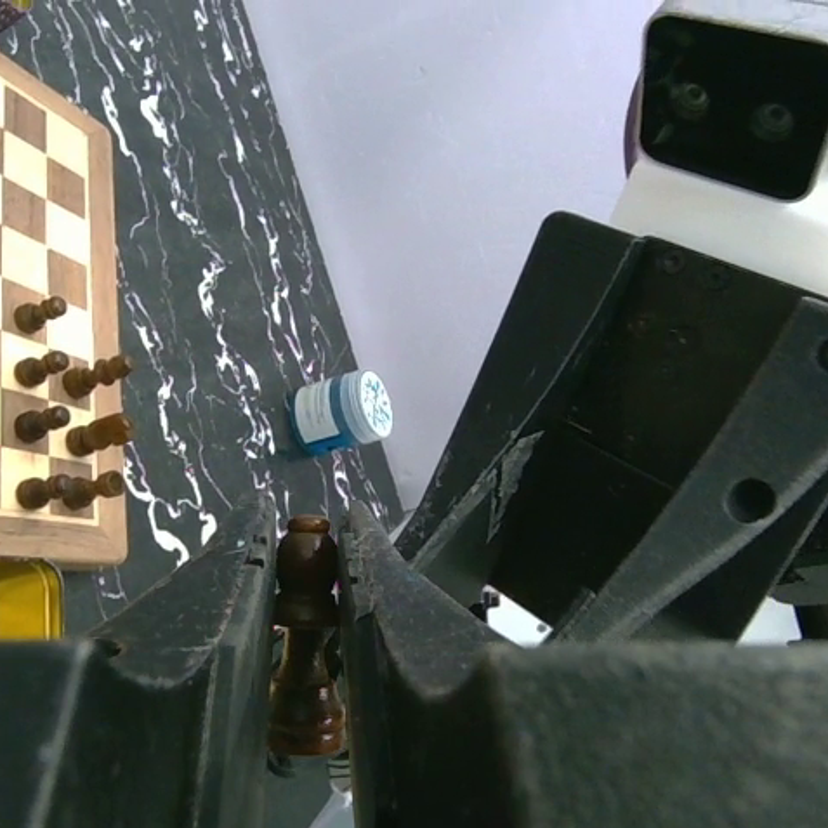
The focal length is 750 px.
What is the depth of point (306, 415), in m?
0.656
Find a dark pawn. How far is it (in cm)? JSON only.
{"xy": [37, 424], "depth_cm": 37.0}
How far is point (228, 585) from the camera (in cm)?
9.6
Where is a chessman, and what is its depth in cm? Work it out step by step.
Location: (308, 716)
Edges: (307, 516), (307, 755)
Span in pixels = 755 - 516 = 239 px
Real span ≈ 4.2 cm
Distance = focal length × real span / span in pixels = 750 × 4.2 / 239 = 13.2 cm
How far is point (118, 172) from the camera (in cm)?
53.5
